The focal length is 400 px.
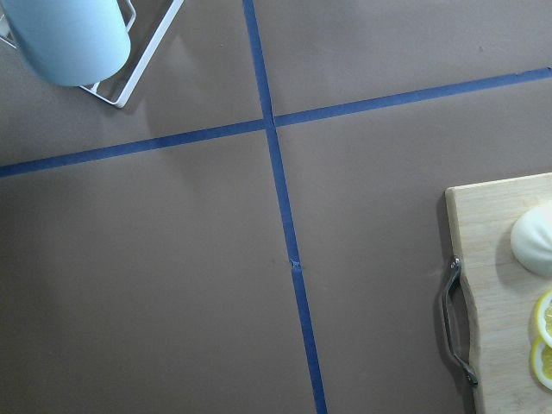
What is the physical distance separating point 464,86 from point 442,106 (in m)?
0.028

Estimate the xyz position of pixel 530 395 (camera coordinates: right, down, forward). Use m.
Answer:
(0.226, 0.166, 0.352)

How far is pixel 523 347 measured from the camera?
0.353m

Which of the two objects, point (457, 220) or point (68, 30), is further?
point (457, 220)

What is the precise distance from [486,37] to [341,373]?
0.341m

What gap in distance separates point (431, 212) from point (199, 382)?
0.267m

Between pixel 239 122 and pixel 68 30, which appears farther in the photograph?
pixel 239 122

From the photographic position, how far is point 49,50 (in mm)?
252

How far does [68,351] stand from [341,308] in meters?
0.257

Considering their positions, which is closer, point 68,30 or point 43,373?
point 68,30

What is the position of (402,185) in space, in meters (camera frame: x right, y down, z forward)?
(0.117, -0.021, 0.372)

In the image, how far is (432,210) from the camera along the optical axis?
0.372 m

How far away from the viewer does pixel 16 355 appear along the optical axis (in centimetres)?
37.1

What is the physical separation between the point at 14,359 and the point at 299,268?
0.279 m

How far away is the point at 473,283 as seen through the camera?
0.355m

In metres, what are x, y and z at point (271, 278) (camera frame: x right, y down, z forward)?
(-0.004, 0.065, 0.372)

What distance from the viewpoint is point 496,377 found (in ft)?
1.160

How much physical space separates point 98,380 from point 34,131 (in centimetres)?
23.9

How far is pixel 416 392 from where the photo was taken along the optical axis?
370 mm

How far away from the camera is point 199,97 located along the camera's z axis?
373mm

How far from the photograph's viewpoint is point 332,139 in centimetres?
37.3
